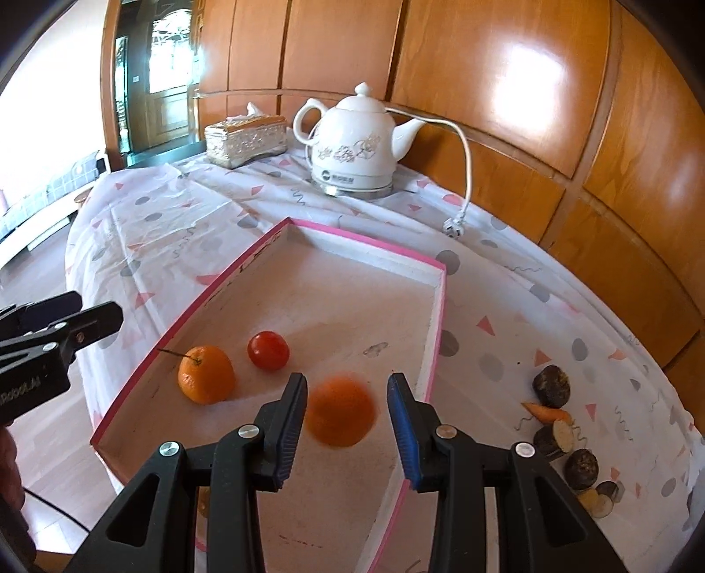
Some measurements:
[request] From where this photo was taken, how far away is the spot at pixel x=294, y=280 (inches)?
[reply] roughly 10.5 in
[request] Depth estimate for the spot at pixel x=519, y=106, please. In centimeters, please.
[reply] roughly 27.3 cm
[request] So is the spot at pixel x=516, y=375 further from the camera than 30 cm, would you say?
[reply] no
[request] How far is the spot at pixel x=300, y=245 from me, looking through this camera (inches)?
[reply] roughly 12.0 in
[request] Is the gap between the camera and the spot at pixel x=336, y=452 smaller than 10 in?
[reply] yes
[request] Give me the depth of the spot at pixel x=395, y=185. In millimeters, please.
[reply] roughly 475 mm
